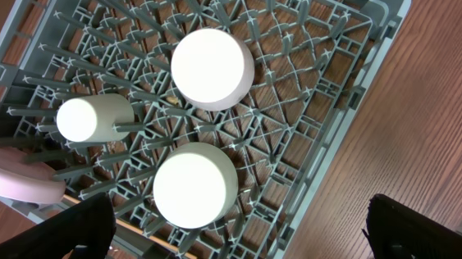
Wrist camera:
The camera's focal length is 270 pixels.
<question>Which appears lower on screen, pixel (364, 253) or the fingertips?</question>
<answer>pixel (364, 253)</answer>
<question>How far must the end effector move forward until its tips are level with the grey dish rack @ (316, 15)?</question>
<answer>~372 mm</answer>
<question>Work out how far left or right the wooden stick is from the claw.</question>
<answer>left: 165 mm</answer>
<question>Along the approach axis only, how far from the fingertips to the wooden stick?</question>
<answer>~228 mm</answer>
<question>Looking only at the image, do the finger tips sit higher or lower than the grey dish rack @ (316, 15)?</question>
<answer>lower</answer>
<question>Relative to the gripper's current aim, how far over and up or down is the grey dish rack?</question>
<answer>right: 118 mm / up: 33 mm</answer>
